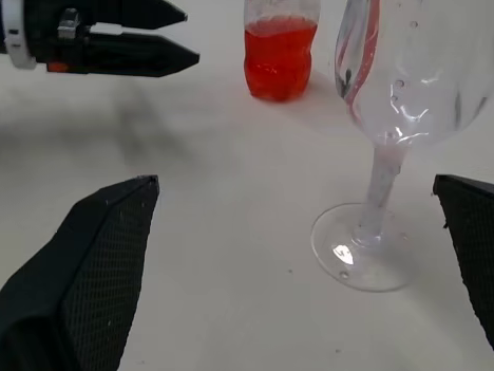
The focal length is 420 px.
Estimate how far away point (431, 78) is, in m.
0.16
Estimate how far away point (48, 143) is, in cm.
33.4
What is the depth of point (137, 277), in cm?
8.8
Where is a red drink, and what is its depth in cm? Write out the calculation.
Location: (279, 41)
Opposite edges: (280, 16), (280, 100)
Apparent size = 100 - 16 = 84 px
Real size ≈ 7.8 cm
Distance from the camera = focal length × real size / apparent size = 420 × 7.8 / 84 = 39.0 cm
